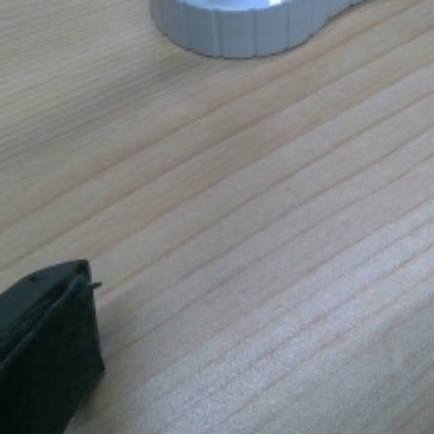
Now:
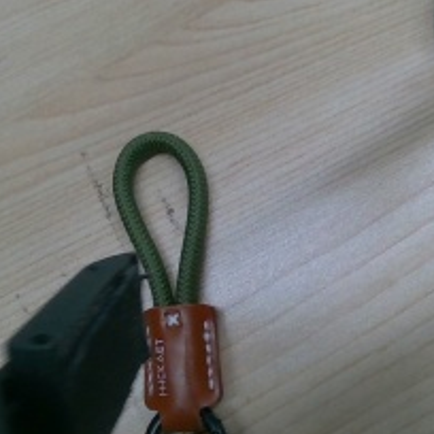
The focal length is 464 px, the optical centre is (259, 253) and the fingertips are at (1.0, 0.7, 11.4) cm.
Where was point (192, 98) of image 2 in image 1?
out of view
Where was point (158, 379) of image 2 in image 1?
out of view
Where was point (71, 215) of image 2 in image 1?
out of view
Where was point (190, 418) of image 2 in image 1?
out of view
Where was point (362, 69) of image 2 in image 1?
[61, 47]
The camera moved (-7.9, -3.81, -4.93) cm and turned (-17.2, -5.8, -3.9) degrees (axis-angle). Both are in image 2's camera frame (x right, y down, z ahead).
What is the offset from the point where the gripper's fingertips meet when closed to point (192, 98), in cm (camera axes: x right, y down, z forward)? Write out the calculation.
In image 1: out of view, so can't triangulate
Estimated depth ≈ 17.2 cm
Right of the camera = (x − centre x) × depth / focal length = (192 − 259) × 17.2 / 464 = -2.5 cm
Down from the camera = (y − centre y) × depth / focal length = (98 − 253) × 17.2 / 464 = -5.7 cm
From the fingertips = (right, down, depth) − fingertips = (-2.5, -5.7, 17.2) − (1.0, 0.7, 11.4) = (-3.5, -6.4, 5.8) cm
If I closed now, would that point be between the fingertips? no
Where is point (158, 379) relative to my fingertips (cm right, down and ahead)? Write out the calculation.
In image 1: out of view, so can't triangulate
Estimated depth ≈ 14.5 cm
Right of the camera = (x − centre x) × depth / focal length = (158 − 259) × 14.5 / 464 = -3.2 cm
Down from the camera = (y − centre y) × depth / focal length = (379 − 253) × 14.5 / 464 = 3.9 cm
From the fingertips = (right, down, depth) − fingertips = (-3.2, 3.9, 14.5) − (1.0, 0.7, 11.4) = (-4.2, 3.2, 3.1) cm
If I closed now, would that point be between the fingertips? no
